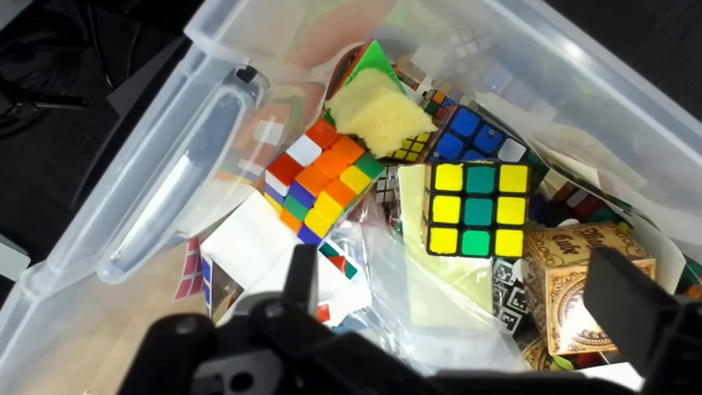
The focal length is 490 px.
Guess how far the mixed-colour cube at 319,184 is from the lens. The camera is 32.0 cm from the mixed-colour cube at 319,184.
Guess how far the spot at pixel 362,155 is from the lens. The camera is 34.2 cm from the spot at pixel 362,155.
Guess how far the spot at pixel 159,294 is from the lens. The camera is 34.7 cm from the spot at pixel 159,294.
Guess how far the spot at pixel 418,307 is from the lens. The camera is 35.4 cm from the spot at pixel 418,307.
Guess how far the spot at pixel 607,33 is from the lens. The camera is 111.8 cm from the spot at pixel 607,33.
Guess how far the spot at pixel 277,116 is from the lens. The camera is 32.8 cm from the spot at pixel 277,116.
